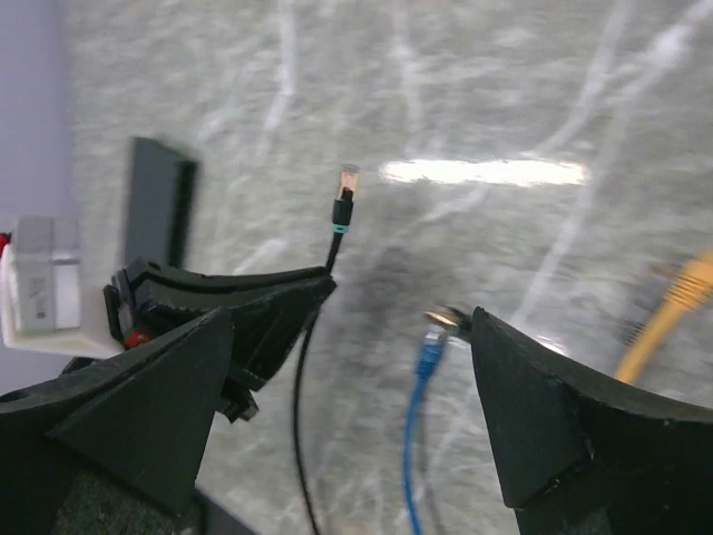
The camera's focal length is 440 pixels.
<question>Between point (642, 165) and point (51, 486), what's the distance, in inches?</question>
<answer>10.0 inches</answer>
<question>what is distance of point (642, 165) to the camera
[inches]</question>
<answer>8.5 inches</answer>
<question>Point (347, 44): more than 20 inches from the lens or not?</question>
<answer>no</answer>
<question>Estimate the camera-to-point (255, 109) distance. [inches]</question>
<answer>15.3 inches</answer>
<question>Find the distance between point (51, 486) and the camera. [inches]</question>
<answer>2.6 inches</answer>
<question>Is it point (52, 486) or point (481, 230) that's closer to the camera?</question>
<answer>point (52, 486)</answer>
